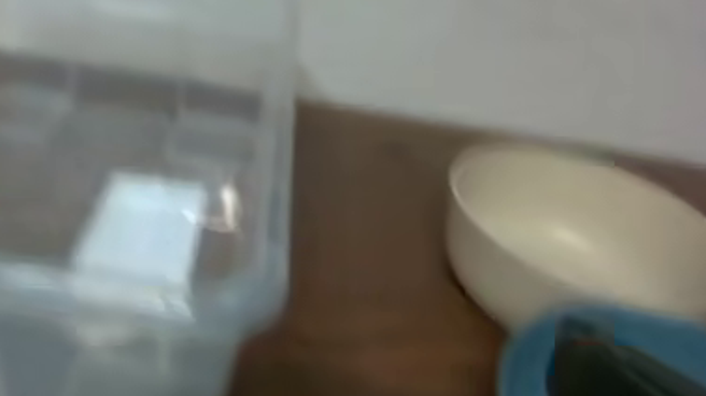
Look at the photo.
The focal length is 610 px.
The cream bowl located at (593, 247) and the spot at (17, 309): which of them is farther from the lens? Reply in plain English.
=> The cream bowl located at (593, 247) lies farther out.
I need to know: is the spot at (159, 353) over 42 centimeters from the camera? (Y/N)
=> N
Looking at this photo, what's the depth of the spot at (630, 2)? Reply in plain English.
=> Roughly 59.3 centimeters.
